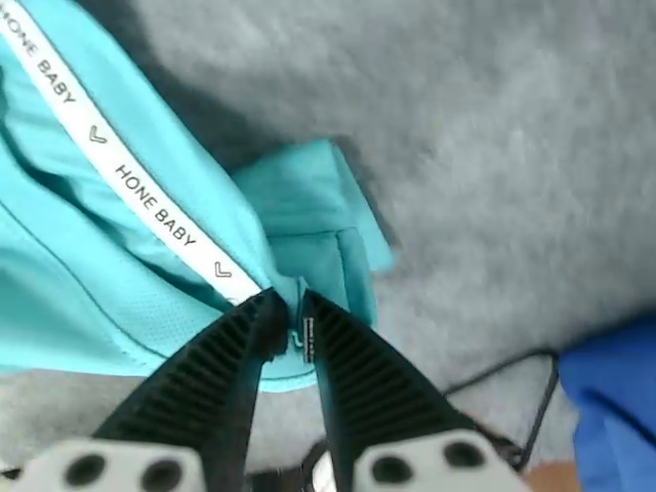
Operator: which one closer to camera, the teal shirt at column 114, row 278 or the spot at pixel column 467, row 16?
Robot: spot at pixel column 467, row 16
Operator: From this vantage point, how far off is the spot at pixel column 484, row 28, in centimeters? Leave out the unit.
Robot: 13.0
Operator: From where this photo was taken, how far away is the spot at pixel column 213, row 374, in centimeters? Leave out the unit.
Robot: 9.5
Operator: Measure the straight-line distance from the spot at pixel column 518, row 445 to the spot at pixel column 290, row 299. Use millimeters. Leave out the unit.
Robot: 240
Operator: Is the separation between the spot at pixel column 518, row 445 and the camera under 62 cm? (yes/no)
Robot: Yes.
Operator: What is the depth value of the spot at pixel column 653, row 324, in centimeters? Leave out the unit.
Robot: 20.2
